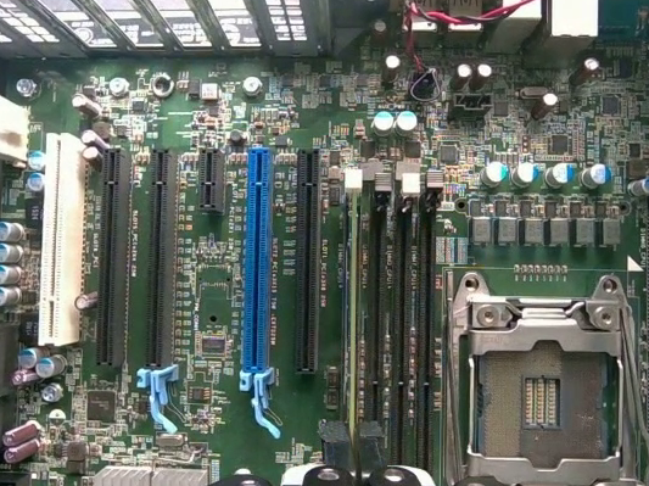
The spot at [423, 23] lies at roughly nineteen centimetres from the camera.
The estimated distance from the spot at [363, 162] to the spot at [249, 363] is ten centimetres.
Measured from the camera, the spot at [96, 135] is twenty-one centimetres away.
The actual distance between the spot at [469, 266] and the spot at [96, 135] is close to seventeen centimetres.
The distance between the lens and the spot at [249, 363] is nineteen centimetres.
